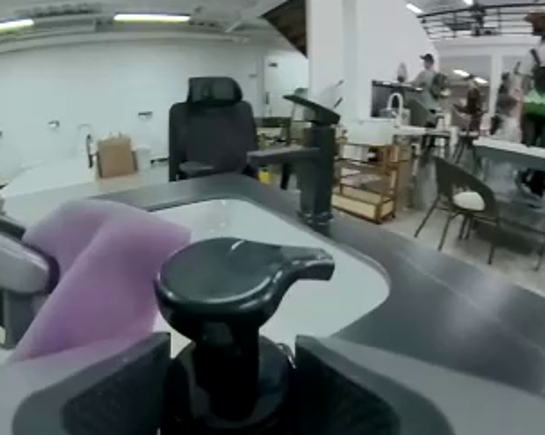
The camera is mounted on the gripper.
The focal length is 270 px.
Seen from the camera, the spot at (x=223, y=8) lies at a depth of 384 cm.
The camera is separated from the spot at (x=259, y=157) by 40 cm.
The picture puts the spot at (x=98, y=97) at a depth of 433 cm.
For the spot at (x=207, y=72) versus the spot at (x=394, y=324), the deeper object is the spot at (x=207, y=72).
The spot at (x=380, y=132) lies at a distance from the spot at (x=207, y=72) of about 435 cm.
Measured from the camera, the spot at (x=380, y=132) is 221 cm away.
